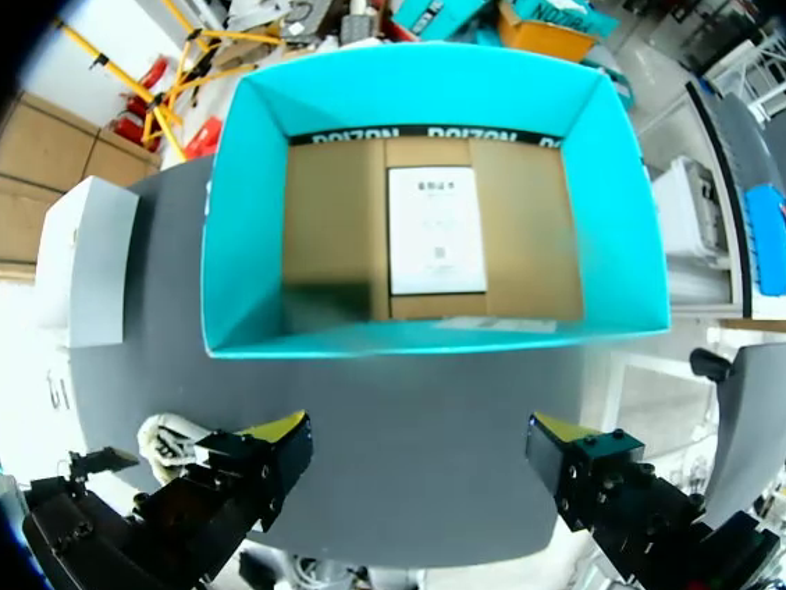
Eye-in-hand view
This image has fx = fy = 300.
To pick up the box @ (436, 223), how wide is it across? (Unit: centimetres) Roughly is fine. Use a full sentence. The box @ (436, 223) has a width of 11 centimetres.
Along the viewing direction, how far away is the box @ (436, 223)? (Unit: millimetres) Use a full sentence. Relative to the camera, the box @ (436, 223) sits at a depth of 344 millimetres.
